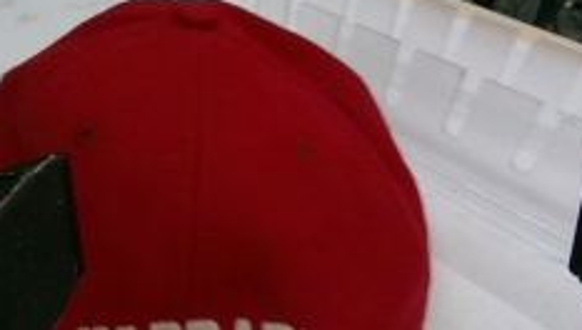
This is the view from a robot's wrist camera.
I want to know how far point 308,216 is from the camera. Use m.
~0.167 metres
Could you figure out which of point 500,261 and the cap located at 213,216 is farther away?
point 500,261
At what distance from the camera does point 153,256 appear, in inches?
~5.9 inches
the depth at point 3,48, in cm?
~38.7 centimetres
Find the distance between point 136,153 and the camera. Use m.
~0.157 metres
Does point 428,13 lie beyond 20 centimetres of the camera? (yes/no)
yes
